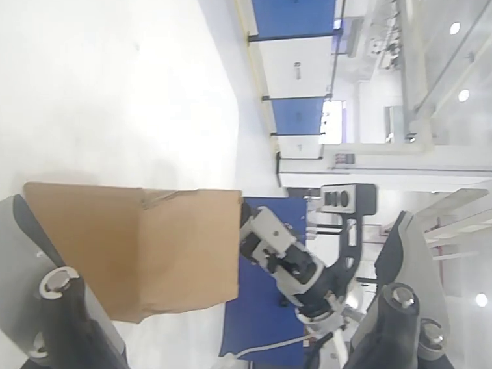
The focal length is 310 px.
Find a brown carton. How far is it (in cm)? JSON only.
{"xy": [151, 252], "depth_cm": 17.5}
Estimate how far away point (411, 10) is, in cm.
532.8
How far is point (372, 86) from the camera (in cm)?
632.2
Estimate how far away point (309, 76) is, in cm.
423.3
